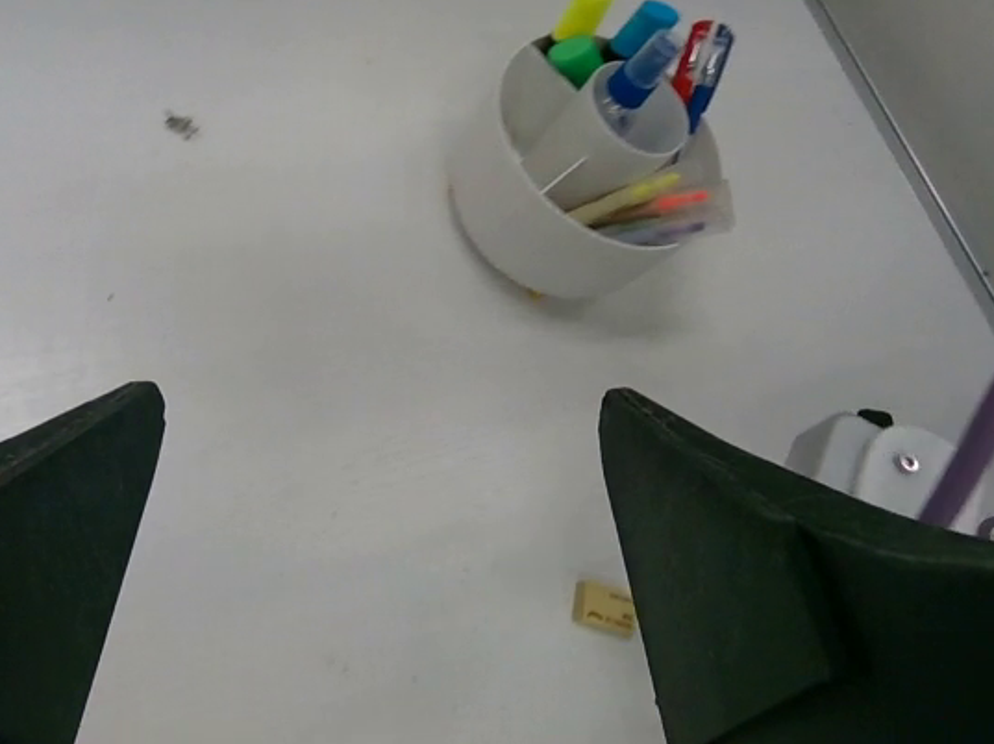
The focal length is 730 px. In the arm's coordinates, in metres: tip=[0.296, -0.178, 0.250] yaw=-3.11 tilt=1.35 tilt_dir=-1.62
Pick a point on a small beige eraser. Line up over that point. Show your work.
Small beige eraser: at (602, 606)
Where the gripper would land: (232, 551)
Error right in the picture ≈ 0.196 m
Error up in the picture ≈ -0.021 m
Picture right, in the arm's axes = (cos(yaw), sin(yaw)) = (cos(-3.11), sin(-3.11)) = (-1.000, -0.032)
Picture up, in the arm's axes = (-sin(yaw), cos(yaw)) = (0.032, -1.000)
Move = error right * picture right + error up * picture up = 0.196 * (-1.000, -0.032) + (-0.021) * (0.032, -1.000) = (-0.197, 0.015) m
Goal = tip + move = (0.296, -0.178) + (-0.197, 0.015) = (0.099, -0.163) m
Length of the move = sqrt((-0.197)^2 + 0.015^2) = 0.198 m
Lined up already (within 0.02 m)? 0.198 >= 0.02, so no
